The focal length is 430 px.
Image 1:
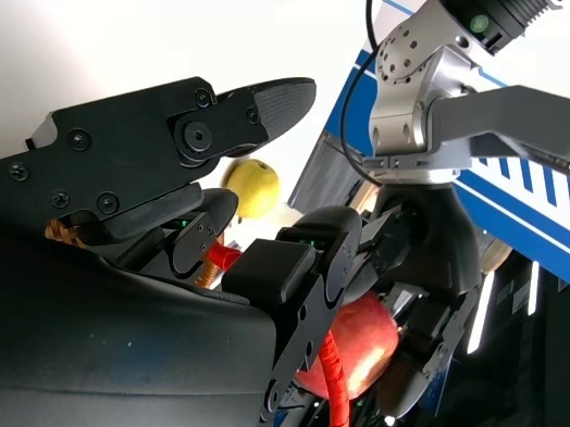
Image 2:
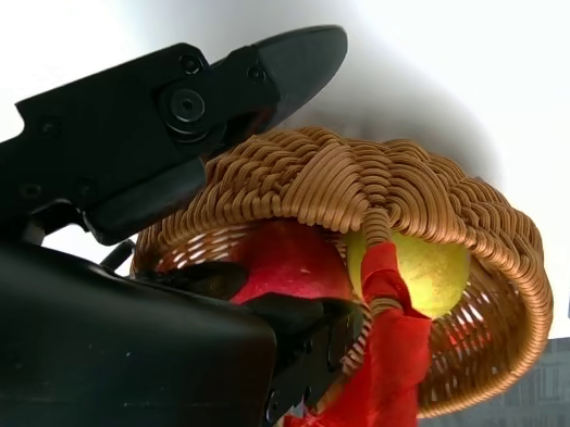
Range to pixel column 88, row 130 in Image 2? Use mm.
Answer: 71
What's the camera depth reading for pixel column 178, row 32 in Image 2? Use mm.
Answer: 203
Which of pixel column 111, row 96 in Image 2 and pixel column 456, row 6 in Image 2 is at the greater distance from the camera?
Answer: pixel column 456, row 6 in Image 2
